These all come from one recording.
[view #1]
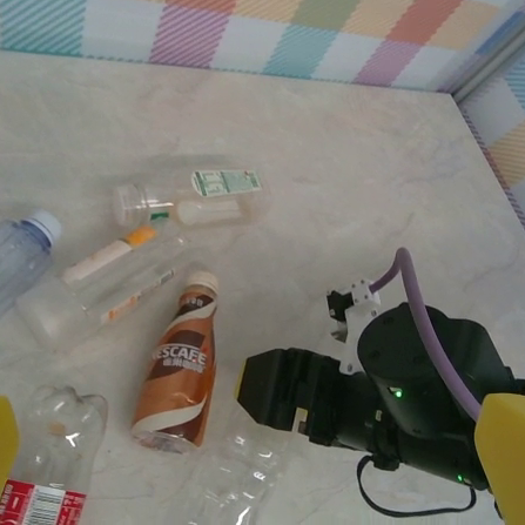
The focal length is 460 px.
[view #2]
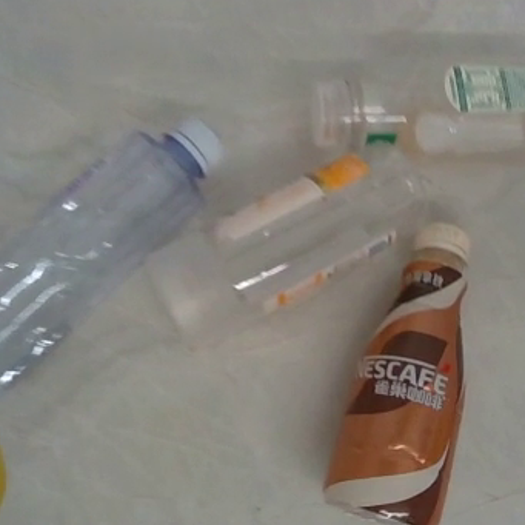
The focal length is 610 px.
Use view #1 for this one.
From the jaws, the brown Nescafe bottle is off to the left as seen in the photo.
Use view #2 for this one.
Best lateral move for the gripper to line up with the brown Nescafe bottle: right.
